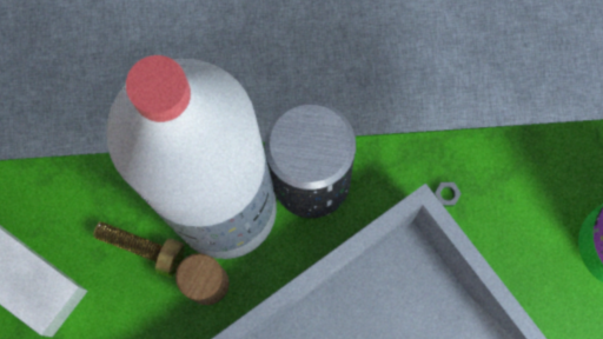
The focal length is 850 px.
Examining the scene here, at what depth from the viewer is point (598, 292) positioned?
2.308 feet

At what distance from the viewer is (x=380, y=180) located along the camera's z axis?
731mm

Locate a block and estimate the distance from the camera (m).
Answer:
(14, 276), 0.689 m

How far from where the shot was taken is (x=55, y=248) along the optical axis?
722 mm

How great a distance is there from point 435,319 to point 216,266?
18.8 centimetres

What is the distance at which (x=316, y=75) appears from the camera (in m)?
1.625

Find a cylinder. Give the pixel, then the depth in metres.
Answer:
(201, 279), 0.659 metres

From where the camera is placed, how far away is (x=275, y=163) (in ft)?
2.003

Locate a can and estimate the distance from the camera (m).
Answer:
(310, 158), 0.611 m

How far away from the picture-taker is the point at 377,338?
0.695m

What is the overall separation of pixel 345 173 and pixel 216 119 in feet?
0.558

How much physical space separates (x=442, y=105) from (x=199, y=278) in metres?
1.027

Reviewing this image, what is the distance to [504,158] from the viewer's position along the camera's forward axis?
73.3 centimetres

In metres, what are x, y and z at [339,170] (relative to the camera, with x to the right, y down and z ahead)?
(0.027, 0.000, 0.608)

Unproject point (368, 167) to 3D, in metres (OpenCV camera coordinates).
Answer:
(0.057, -0.002, 0.734)

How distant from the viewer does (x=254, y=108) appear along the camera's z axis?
63.44 inches
